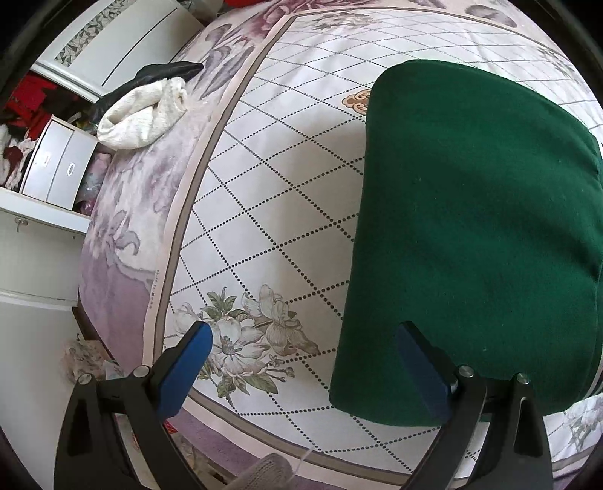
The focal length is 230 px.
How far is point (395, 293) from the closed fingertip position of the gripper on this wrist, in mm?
63

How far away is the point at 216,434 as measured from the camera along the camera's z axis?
0.731 feet

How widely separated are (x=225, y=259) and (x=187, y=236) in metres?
0.086

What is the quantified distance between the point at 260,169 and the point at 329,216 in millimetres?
110

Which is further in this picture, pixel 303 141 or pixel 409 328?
pixel 303 141

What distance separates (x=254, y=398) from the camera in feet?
0.711

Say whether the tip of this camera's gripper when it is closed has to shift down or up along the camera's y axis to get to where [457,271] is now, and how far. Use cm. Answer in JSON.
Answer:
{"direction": "up", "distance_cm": 2.5}

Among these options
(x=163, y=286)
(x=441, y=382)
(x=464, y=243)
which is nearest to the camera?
(x=441, y=382)

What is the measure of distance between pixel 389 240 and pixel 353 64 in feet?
0.970

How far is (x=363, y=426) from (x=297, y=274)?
167 millimetres

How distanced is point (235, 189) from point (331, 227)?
136 millimetres

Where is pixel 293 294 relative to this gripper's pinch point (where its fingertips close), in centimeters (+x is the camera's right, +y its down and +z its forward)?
(-1.0, 0.2, 9.4)

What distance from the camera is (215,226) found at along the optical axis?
0.275 m

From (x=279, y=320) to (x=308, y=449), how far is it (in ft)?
0.495

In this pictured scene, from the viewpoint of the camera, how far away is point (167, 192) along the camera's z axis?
1.109 ft

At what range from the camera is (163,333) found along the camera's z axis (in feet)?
0.930

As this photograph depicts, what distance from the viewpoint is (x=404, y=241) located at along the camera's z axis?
0.147 m

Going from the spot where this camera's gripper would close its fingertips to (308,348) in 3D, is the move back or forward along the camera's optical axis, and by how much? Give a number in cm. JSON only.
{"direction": "forward", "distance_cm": 7.9}

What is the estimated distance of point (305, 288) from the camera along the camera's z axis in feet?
0.725

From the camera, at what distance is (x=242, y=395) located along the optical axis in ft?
0.730

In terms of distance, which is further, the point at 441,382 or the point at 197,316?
the point at 197,316

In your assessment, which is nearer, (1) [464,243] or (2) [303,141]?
(1) [464,243]

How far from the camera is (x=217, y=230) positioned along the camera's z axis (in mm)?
273

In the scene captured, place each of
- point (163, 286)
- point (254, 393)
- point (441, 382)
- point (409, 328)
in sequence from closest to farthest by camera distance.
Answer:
point (441, 382), point (409, 328), point (254, 393), point (163, 286)

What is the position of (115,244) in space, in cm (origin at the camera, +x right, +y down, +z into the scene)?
(-43.0, -2.7, 40.2)

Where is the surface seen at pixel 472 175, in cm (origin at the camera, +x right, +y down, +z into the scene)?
(12.5, -6.0, 13.0)

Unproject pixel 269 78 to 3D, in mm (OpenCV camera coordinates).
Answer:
(-58, -303, 306)
